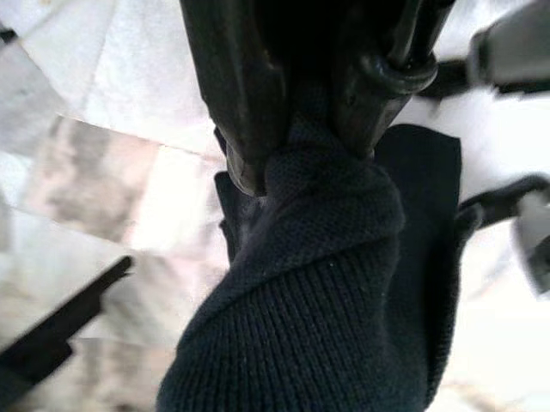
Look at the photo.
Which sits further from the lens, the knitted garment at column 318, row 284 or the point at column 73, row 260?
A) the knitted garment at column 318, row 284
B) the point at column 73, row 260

B

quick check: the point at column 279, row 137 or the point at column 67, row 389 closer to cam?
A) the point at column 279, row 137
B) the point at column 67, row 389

A

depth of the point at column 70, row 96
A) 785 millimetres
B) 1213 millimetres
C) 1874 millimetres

A

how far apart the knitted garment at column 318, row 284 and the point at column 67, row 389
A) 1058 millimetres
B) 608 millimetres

A

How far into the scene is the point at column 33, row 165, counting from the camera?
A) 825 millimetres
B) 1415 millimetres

A

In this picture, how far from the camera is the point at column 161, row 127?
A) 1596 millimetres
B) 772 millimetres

B

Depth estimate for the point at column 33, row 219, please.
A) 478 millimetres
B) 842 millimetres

B

